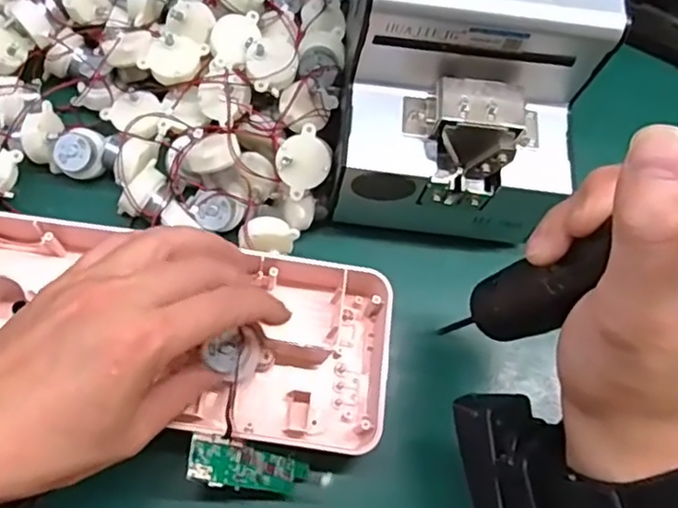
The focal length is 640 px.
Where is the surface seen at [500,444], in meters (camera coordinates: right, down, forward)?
(0.068, 0.081, 0.290)

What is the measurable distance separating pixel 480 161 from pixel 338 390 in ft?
0.50

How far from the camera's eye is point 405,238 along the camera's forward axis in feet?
1.38

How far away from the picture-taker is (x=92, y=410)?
249mm

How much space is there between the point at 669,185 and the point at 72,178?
0.34 metres

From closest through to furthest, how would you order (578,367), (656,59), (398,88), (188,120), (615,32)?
(578,367) → (615,32) → (398,88) → (188,120) → (656,59)

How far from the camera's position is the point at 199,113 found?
397mm

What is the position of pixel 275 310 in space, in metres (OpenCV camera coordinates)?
(-0.031, 0.027, 0.313)

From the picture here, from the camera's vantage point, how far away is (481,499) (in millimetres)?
301

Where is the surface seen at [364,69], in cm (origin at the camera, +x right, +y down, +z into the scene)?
(1.4, -10.3, 35.6)

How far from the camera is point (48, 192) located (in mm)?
393

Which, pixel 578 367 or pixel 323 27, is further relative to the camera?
pixel 323 27

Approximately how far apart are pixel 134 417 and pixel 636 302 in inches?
7.79

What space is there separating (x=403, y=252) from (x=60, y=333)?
0.755 ft

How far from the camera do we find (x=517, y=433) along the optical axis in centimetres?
28.8

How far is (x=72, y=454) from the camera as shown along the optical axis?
252 mm

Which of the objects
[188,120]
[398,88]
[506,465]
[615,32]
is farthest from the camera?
[188,120]

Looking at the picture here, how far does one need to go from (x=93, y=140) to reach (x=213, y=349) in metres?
0.16

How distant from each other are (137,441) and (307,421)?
0.11m

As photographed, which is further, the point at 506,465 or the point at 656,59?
the point at 656,59

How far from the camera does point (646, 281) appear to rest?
0.682 ft

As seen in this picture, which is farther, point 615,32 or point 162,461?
point 162,461

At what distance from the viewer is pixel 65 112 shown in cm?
41.3
